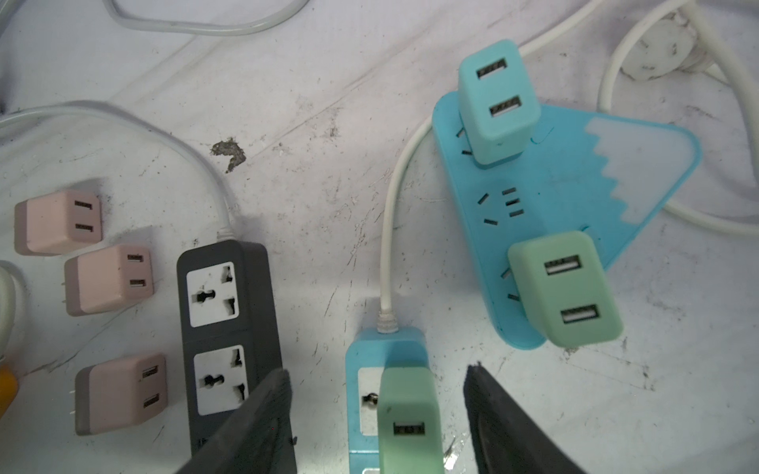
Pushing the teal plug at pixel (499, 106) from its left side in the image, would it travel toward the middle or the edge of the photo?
The edge.

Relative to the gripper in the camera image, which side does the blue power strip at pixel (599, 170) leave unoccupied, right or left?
Left.

